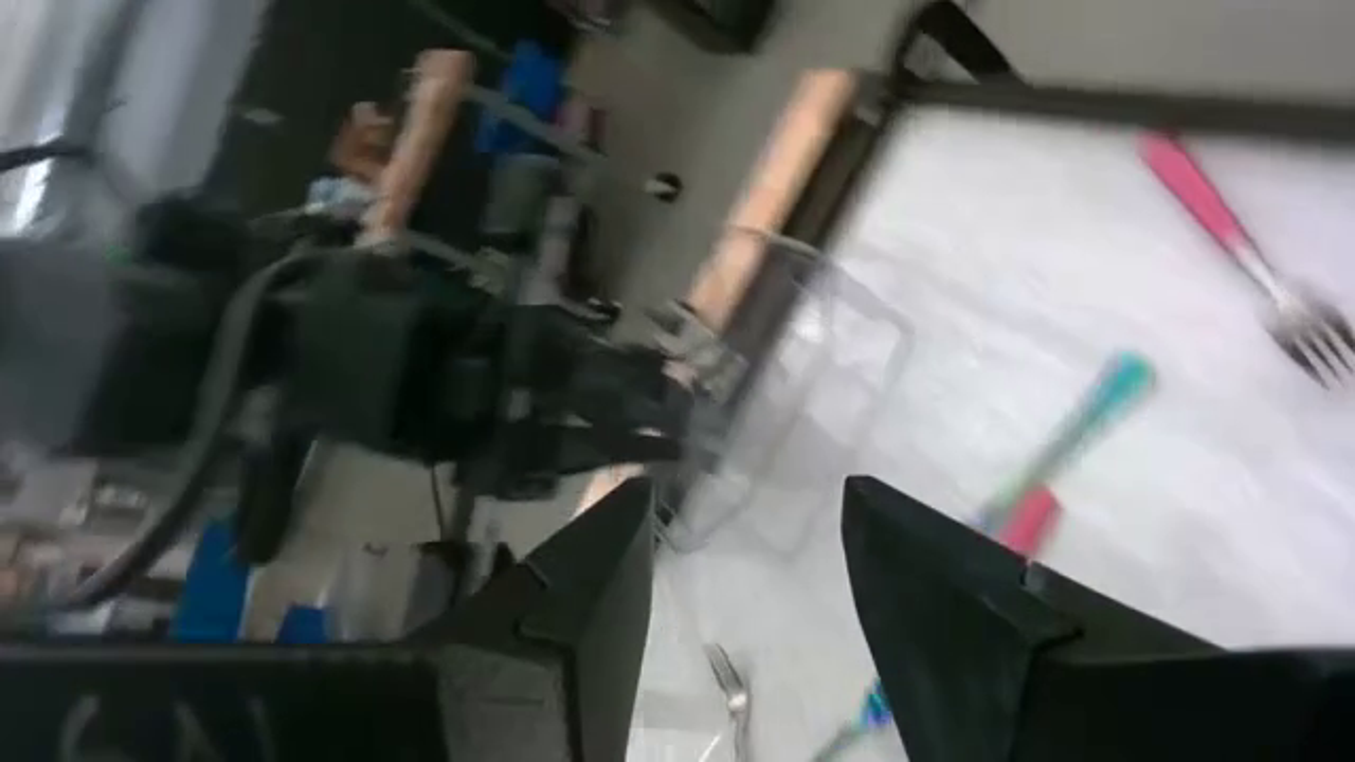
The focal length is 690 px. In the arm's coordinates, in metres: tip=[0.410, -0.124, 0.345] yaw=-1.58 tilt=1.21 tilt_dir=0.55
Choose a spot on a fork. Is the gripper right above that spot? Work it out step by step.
Fork: pixel (1309, 329)
Where the gripper would land: right of the picture
Error right in the picture ≈ 0.042 m (measured in the arm's xy plane; from this camera angle, the point appears left of the landing spot)
Error up in the picture ≈ 0.162 m
Picture right, in the arm's axes = (cos(yaw), sin(yaw)) = (cos(-1.58), sin(-1.58)) = (-0.009, -1.000)
Picture up, in the arm's axes = (-sin(yaw), cos(yaw)) = (1.000, -0.009)
Move = error right · picture right + error up · picture up = 0.042 · (-0.009, -1.000) + 0.162 · (1.000, -0.009) = (0.162, -0.043) m
Goal = tip + move = (0.410, -0.124) + (0.162, -0.043) = (0.572, -0.167) m
Length of the move = √(0.162² + (-0.043)²) = 0.168 m
Lined up (within 0.02 m)? 0.168 ≥ 0.02, so no
